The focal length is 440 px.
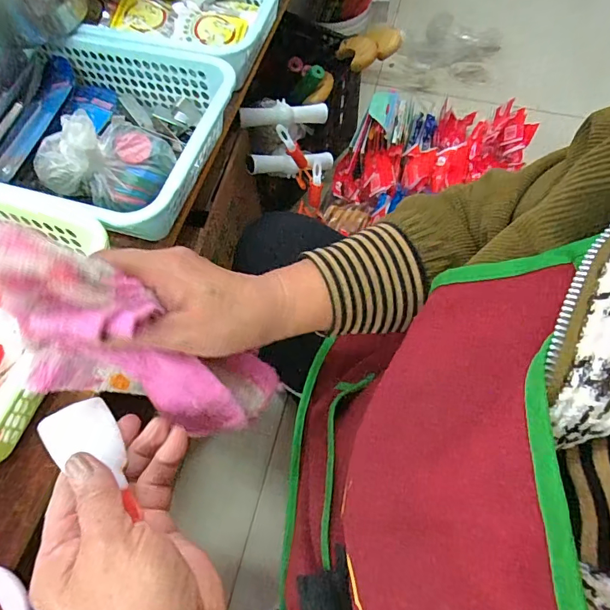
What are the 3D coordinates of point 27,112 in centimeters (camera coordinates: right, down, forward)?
(-35.0, -24.5, 53.7)

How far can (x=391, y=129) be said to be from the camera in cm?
75.0

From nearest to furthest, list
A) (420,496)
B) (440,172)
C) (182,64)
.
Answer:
1. (420,496)
2. (182,64)
3. (440,172)

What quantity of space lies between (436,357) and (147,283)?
18.3 centimetres

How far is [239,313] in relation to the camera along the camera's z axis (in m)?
0.29

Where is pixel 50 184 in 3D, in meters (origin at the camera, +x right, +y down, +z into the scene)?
(-0.277, -0.134, 0.470)

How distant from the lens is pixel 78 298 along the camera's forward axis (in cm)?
24.9

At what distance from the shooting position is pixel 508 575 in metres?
0.15

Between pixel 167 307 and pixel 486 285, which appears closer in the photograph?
pixel 486 285

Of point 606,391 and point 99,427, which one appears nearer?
point 606,391

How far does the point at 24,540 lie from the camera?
39.1cm

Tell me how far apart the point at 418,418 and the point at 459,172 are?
621mm

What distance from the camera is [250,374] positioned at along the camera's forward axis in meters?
0.34

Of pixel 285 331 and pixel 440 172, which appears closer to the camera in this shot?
pixel 285 331

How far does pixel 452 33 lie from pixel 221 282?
1.39 metres

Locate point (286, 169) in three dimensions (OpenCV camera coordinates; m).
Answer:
(-0.029, -0.219, 0.675)

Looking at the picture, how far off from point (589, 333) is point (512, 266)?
0.218 ft

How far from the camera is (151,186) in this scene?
1.489 feet

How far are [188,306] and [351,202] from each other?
1.761 ft

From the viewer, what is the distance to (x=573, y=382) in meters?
0.15

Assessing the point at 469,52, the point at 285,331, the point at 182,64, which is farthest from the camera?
the point at 469,52

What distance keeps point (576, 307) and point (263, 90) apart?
0.85m

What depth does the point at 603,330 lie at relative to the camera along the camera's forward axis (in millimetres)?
151
